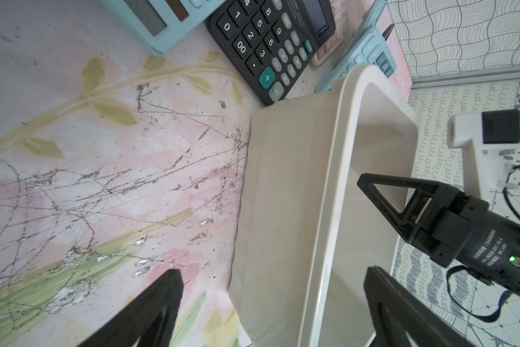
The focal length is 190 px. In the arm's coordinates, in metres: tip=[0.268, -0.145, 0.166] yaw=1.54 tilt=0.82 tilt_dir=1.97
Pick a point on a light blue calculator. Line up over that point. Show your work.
Light blue calculator: pixel (159, 22)
Going straight down, the gripper lands at: (173, 204)
Offset right in the picture ≈ -0.009 m
Offset up in the picture ≈ 0.144 m
Picture right, in the arm's axes = (cos(yaw), sin(yaw)) = (cos(1.54), sin(1.54)) = (0.031, 1.000)
Picture up, in the arm's axes = (-sin(yaw), cos(yaw)) = (-1.000, 0.031)
Move = offset right × picture right + offset up × picture up = -0.009 × (0.031, 1.000) + 0.144 × (-1.000, 0.031) = (-0.144, -0.005) m
Goal = tip + move = (0.268, -0.145) + (-0.144, -0.005) = (0.124, -0.150) m
Length of the move = √((-0.144)² + (-0.005)²) = 0.144 m
Lined up before moving (within 0.02 m)? 0.144 ≥ 0.02, so no
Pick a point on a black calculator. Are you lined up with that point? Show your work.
Black calculator: pixel (268, 34)
Going straight down, the gripper lands at: (173, 204)
Offset right in the picture ≈ 0.106 m
Offset up in the picture ≈ 0.172 m
Picture right, in the arm's axes = (cos(yaw), sin(yaw)) = (cos(1.54), sin(1.54)) = (0.031, 1.000)
Picture up, in the arm's axes = (-sin(yaw), cos(yaw)) = (-1.000, 0.031)
Move = offset right × picture right + offset up × picture up = 0.106 × (0.031, 1.000) + 0.172 × (-1.000, 0.031) = (-0.169, 0.111) m
Goal = tip + move = (0.268, -0.145) + (-0.169, 0.111) = (0.099, -0.034) m
Length of the move = √((-0.169)² + 0.111²) = 0.202 m
Lined up (within 0.02 m)? 0.202 ≥ 0.02, so no
